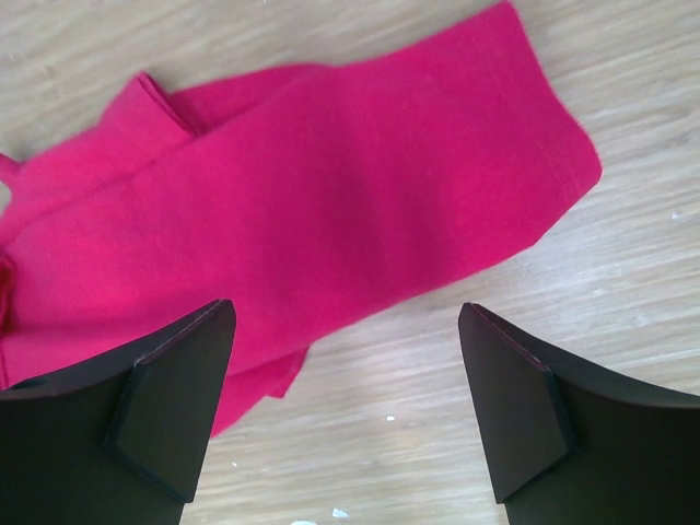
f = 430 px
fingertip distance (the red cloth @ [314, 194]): 7cm
